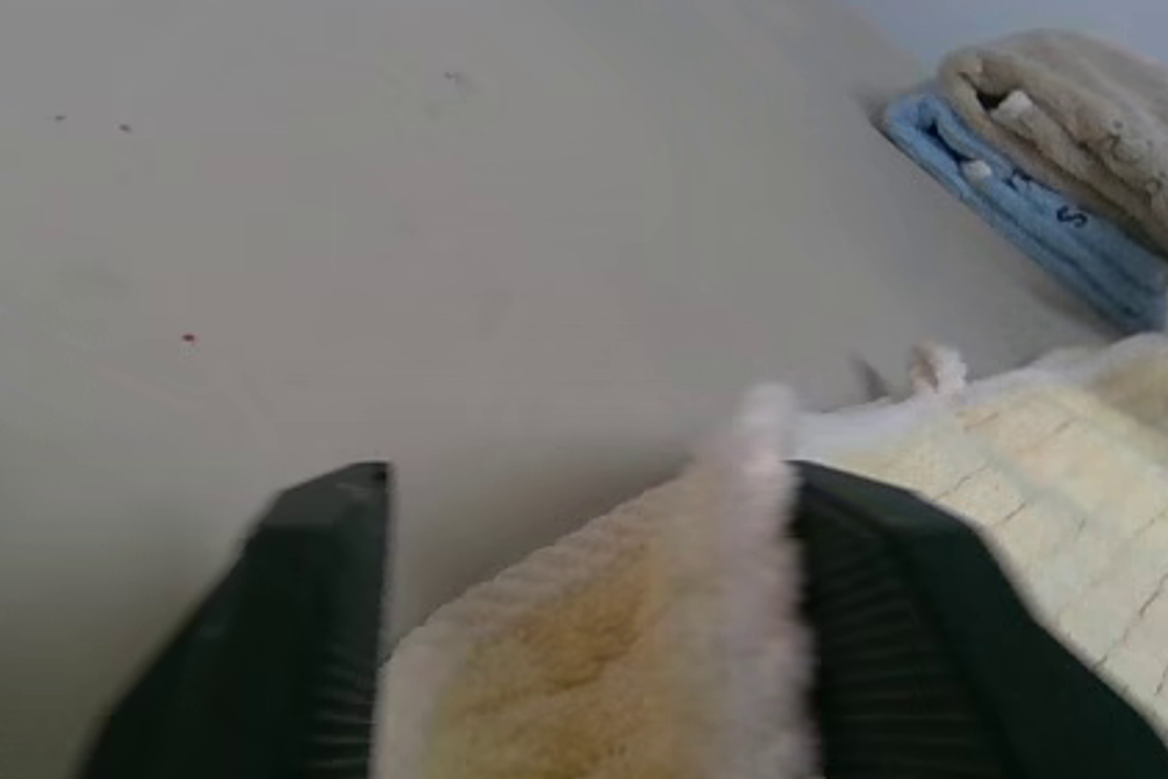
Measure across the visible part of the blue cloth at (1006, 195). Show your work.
Actual size ≈ 15.6 cm
Endpoints: (886, 109), (1167, 311)
Size in pixels = √((1167 - 886)² + (311 - 109)²) = 346 px
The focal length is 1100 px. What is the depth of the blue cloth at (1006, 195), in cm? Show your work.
Depth = focal length × actual size / size in pixels = 1100 × 15.6 / 346 = 49.6 cm
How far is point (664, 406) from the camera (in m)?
0.226
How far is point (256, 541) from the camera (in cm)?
8.3
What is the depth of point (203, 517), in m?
0.144
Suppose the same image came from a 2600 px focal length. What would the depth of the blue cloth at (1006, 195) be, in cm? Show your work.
Depth = focal length × actual size / size in pixels = 2600 × 15.6 / 346 = 117.2 cm
